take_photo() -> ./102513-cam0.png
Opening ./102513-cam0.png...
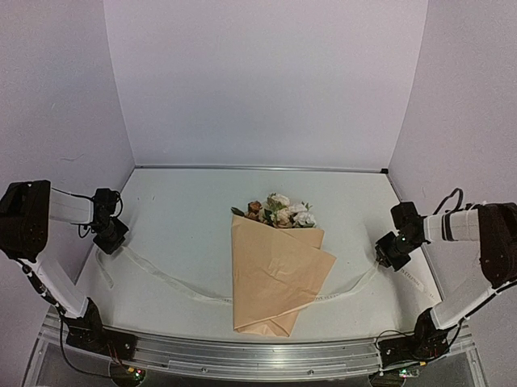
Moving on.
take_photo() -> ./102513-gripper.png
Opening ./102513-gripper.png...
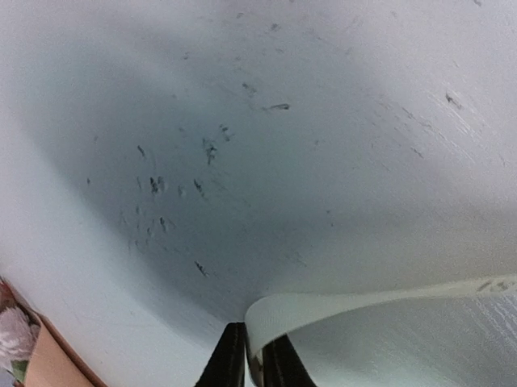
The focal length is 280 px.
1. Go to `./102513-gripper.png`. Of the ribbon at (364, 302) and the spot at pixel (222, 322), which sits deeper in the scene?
the spot at pixel (222, 322)
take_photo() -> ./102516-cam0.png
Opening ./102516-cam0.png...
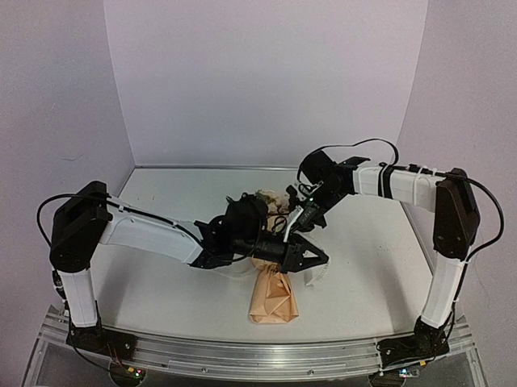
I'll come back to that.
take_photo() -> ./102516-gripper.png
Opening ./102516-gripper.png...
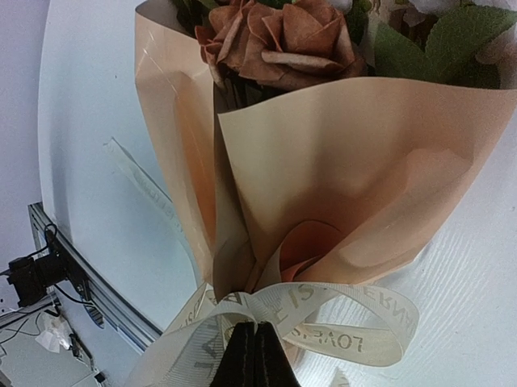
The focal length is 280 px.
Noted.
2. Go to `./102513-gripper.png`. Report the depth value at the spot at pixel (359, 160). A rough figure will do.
around 69 mm
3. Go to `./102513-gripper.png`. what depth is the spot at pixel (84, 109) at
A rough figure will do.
around 94 mm
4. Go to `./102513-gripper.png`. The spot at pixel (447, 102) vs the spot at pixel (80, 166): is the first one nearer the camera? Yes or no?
yes
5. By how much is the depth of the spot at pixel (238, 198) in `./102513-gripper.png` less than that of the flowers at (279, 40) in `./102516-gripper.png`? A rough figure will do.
21 mm
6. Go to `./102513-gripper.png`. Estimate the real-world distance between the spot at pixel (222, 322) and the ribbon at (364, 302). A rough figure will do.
around 55 mm
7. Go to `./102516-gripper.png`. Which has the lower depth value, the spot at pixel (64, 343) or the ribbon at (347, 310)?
the ribbon at (347, 310)
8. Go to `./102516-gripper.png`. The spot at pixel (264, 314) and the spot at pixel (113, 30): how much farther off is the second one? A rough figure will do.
around 173 mm
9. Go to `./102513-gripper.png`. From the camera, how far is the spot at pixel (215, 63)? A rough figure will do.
around 73 mm
